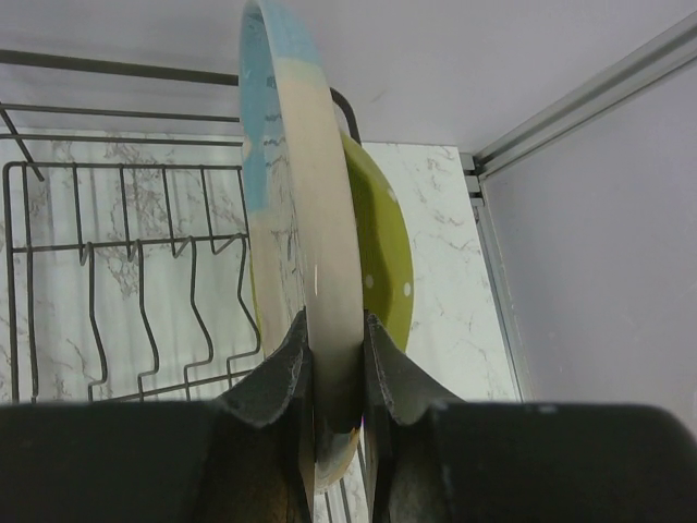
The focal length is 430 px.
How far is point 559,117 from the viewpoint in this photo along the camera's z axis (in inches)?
17.67

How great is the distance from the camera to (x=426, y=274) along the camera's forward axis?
0.450 m

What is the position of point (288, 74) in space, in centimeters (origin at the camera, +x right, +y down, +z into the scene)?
(-1.5, -4.9, 11.0)

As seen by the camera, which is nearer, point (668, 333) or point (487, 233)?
point (668, 333)

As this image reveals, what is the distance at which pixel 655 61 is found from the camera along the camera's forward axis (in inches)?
14.33

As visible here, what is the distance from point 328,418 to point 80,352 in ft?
0.899

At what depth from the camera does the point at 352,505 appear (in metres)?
0.361

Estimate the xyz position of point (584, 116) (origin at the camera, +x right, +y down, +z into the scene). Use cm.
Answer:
(24.3, -15.0, 43.2)

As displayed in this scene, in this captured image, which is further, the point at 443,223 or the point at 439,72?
the point at 443,223

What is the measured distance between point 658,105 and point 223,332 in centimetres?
43.1

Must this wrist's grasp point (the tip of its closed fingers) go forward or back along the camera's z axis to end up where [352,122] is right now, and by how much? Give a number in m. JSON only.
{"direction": "forward", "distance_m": 0.165}

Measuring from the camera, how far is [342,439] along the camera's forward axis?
107mm

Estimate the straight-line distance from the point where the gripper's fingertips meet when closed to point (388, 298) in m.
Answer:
0.055

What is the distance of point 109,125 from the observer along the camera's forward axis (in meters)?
0.330

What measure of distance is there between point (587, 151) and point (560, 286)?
0.493ft

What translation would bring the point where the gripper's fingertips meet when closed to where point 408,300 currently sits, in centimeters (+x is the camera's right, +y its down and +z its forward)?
(3.2, -0.2, 5.9)

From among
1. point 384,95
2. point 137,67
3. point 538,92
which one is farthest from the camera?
point 538,92

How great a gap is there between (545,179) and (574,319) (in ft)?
0.537

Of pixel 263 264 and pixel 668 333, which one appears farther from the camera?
pixel 668 333

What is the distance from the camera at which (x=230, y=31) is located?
0.856 feet

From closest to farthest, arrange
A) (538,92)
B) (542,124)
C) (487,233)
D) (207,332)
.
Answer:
(207,332) → (538,92) → (542,124) → (487,233)

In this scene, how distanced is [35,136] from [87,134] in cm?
4.7

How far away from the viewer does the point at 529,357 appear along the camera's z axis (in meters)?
0.533

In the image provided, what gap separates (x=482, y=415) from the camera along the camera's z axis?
0.109ft

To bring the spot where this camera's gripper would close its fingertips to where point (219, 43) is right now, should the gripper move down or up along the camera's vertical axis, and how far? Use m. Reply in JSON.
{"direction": "up", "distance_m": 0.161}

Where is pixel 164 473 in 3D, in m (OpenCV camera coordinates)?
(-0.013, 0.015, 0.031)

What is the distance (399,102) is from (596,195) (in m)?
0.230
